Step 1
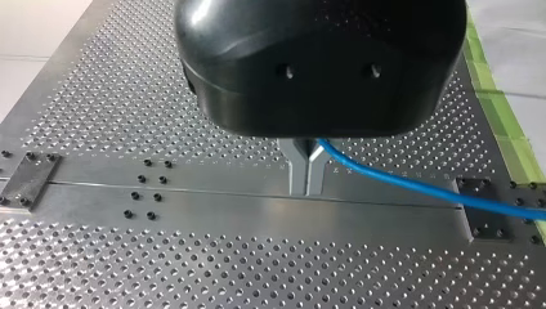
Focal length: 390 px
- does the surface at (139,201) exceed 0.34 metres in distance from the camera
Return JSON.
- {"result": true}
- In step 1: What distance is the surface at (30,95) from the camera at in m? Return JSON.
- {"result_m": 0.669}
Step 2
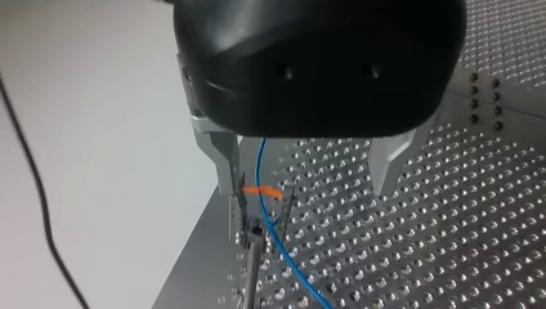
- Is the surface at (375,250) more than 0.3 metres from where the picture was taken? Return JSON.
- {"result": true}
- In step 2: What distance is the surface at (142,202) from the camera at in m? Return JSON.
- {"result_m": 0.400}
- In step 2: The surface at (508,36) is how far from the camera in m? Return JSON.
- {"result_m": 0.628}
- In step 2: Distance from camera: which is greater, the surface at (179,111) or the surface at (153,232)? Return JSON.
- {"result": "surface at (179,111)"}
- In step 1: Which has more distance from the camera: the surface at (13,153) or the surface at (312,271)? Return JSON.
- {"result": "surface at (13,153)"}
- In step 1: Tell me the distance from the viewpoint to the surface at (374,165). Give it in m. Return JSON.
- {"result_m": 0.583}
